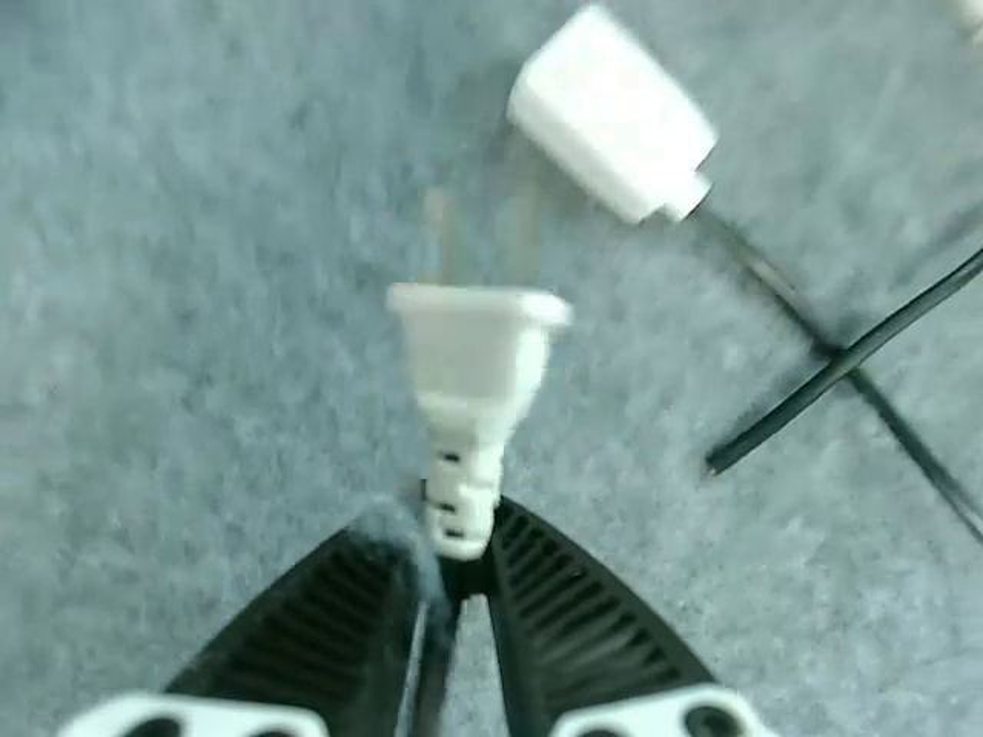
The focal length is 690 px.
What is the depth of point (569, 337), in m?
0.181
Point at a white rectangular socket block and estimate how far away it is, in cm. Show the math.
Position in the image: (592, 99)
Edge pixels: (541, 47), (697, 203)
Size in the image = sqrt((697 - 541)^2 + (203 - 47)^2) = 221 px
Real size: about 5.5 cm
Depth = focal length * real size / size in the image = 690 * 5.5 / 221 = 17.2 cm
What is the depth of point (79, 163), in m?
0.164
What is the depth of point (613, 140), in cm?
17.0
